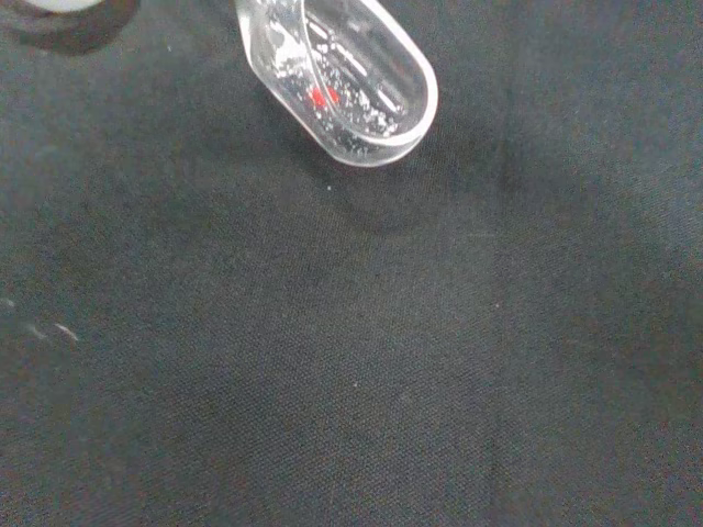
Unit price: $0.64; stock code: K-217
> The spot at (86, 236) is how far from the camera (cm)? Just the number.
16.2
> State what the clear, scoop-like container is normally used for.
Holding or transferring small amounts of material
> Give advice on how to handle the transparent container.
Grip it gently and keep it level so the specks inside don't spill.
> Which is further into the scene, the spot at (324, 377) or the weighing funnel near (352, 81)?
weighing funnel near (352, 81)
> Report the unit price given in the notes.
$0.64
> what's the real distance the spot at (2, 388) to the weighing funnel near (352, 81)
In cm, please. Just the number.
11.7
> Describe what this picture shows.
A clear, scoop-like container with white specks and a bit of red in it lies on a dark woven surface, with part of a pale rounded object at the top left.
